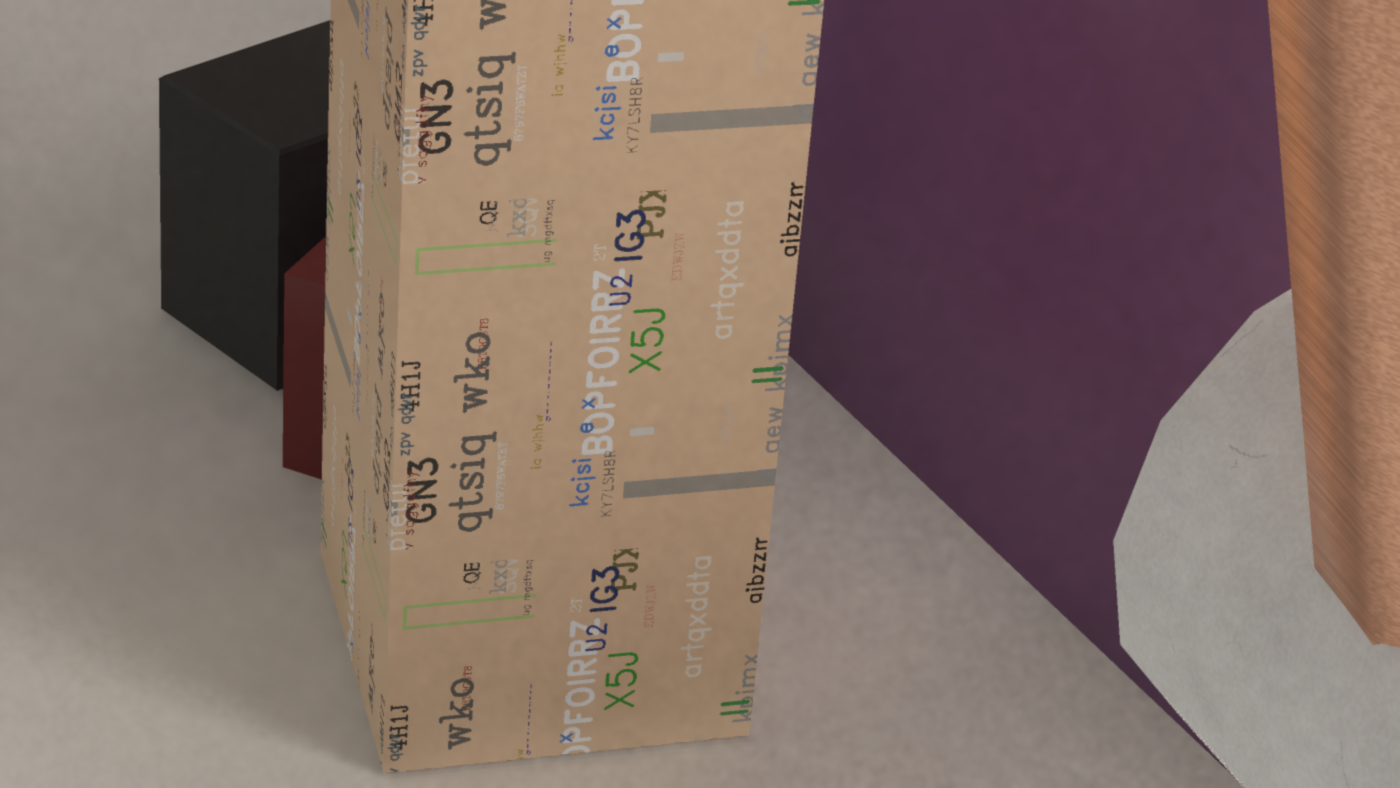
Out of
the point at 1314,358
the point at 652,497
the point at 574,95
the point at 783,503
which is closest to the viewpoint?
the point at 1314,358

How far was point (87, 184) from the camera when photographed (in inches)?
31.86

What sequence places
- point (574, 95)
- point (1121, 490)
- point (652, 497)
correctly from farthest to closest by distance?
1. point (1121, 490)
2. point (652, 497)
3. point (574, 95)

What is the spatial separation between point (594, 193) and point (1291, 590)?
0.169 metres

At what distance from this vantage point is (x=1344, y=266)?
0.405m

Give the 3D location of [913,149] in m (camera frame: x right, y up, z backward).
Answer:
(0.042, 0.048, -0.706)

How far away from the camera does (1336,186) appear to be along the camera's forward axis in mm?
399

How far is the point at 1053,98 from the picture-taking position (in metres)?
0.660

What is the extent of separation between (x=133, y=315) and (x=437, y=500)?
176 mm

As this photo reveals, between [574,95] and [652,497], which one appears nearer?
[574,95]

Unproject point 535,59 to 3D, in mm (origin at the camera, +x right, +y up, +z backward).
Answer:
(-26, 53, -567)

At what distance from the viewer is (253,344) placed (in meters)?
0.742

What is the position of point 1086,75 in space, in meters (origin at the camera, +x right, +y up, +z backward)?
(0.070, 0.058, -0.649)

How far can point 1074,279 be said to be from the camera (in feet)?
2.188

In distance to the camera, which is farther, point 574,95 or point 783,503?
point 783,503

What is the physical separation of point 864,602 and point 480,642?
97 mm

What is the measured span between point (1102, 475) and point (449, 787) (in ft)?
0.451

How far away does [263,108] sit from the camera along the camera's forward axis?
72.6cm

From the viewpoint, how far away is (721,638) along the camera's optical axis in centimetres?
64.2

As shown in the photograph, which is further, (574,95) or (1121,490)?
(1121,490)

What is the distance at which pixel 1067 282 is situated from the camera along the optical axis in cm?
66.9

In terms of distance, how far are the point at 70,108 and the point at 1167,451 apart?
0.424m
